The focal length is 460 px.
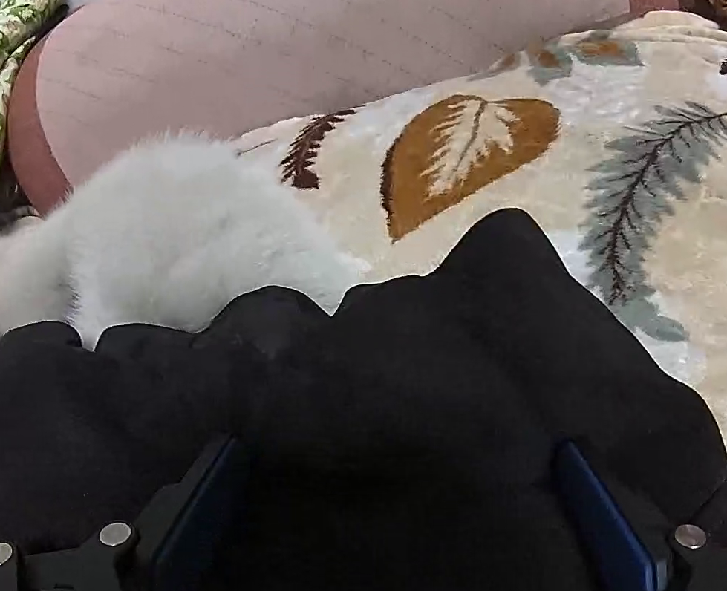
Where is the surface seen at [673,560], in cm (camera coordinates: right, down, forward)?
(5.6, 4.8, 5.8)

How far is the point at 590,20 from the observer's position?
0.358 m

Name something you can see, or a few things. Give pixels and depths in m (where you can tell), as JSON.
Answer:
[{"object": "black garment", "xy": [336, 399]}, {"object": "pink bolster", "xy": [336, 6], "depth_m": 0.351}]

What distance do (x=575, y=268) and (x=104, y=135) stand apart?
0.434 metres

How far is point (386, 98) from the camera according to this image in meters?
0.383

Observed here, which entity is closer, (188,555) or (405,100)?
(188,555)

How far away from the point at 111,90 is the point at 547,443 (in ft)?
1.519

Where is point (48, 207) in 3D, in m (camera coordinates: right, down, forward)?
(-0.364, -0.104, 0.428)

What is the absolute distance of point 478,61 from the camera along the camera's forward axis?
384mm

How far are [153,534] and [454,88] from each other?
0.377 m

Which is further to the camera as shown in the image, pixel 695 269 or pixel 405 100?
pixel 405 100

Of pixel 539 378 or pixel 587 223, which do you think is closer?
pixel 539 378

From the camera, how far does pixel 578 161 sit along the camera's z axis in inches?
9.47

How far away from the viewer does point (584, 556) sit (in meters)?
0.081

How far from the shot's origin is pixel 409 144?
29.9 cm

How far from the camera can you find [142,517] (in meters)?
0.080

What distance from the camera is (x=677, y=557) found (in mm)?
58

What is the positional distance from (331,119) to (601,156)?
22.6 cm
